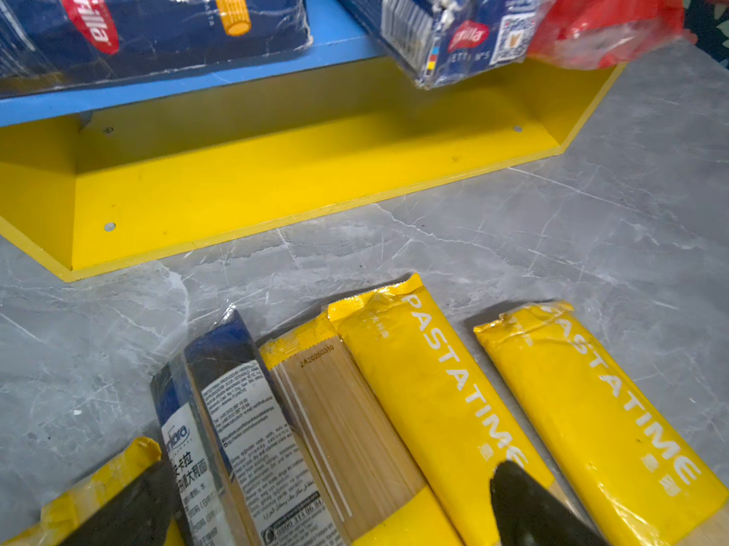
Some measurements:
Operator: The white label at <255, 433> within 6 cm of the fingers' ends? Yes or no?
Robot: no
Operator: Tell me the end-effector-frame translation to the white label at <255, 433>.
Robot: left 4.5 cm, then down 6.6 cm, then forward 7.6 cm
